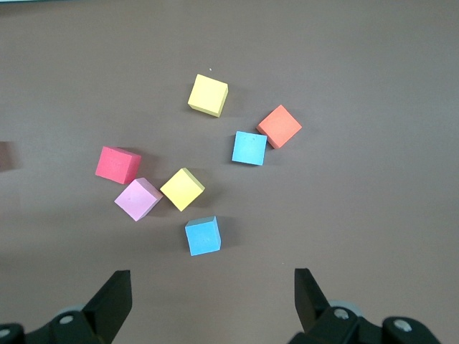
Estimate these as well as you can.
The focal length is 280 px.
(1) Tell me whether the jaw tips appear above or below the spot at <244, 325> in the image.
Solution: above
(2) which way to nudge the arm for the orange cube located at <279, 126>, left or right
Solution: right
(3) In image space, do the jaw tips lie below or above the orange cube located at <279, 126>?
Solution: below
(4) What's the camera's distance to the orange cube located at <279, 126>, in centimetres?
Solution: 54.0 cm
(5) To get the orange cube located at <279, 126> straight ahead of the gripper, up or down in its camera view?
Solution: up
